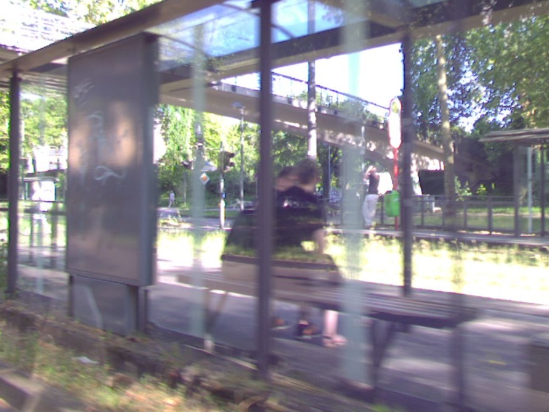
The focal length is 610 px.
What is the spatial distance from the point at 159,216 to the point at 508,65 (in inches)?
811

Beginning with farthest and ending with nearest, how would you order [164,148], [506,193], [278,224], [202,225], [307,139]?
1. [506,193]
2. [164,148]
3. [202,225]
4. [278,224]
5. [307,139]

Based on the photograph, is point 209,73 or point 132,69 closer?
point 209,73

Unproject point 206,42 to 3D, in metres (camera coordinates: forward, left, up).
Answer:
(4.15, 0.45, 1.06)

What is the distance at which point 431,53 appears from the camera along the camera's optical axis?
2.77 metres

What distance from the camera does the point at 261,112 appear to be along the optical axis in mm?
3598

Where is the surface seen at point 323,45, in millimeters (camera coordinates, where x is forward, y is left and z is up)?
(5285, -431, 1359)

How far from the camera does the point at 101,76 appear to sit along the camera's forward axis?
513 centimetres

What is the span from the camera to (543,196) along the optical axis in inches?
585

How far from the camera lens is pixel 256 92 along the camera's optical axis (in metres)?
3.65

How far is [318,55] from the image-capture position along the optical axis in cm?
563

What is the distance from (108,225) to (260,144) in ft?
6.19

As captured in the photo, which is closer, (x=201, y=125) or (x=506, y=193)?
(x=201, y=125)

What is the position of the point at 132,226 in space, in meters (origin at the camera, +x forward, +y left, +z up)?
(4.77, 1.04, -0.14)

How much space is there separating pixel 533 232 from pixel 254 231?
1209 cm

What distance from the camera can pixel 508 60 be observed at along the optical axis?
22104mm

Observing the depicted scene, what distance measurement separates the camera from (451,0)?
2581 mm

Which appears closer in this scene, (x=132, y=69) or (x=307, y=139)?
(x=307, y=139)

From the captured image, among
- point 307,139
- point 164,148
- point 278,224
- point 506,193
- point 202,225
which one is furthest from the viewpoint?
point 506,193

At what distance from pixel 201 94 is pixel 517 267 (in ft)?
22.2

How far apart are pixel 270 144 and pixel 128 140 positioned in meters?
1.61

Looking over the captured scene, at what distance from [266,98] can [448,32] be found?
1.38 m

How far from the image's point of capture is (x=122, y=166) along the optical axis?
4.82 meters
